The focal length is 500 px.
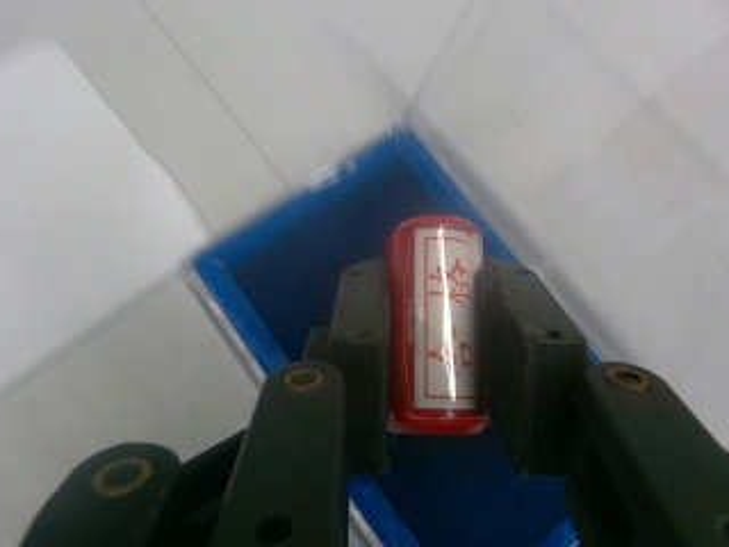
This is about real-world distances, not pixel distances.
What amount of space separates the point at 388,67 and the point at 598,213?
97 millimetres

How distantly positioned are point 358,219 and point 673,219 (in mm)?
118

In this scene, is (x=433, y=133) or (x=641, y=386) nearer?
(x=641, y=386)

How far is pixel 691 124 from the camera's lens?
189 mm

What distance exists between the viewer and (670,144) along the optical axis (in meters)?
0.186

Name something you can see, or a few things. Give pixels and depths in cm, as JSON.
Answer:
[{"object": "red cylindrical stamp", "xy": [433, 327], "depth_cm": 8.8}]

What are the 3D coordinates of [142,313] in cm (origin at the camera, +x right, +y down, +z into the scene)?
(-7.1, 1.3, 16.2)

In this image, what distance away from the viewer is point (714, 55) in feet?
0.653

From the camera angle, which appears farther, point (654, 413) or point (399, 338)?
point (399, 338)

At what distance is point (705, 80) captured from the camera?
0.639ft

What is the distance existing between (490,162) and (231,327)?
10.9 centimetres

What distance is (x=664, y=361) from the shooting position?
0.535ft

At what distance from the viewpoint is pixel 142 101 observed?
0.186m

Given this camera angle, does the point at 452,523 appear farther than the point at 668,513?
Yes

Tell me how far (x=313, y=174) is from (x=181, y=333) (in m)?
0.070

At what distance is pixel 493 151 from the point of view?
0.183m

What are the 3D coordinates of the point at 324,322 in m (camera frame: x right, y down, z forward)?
(-0.012, 0.014, 0.148)

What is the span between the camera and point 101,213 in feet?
0.562
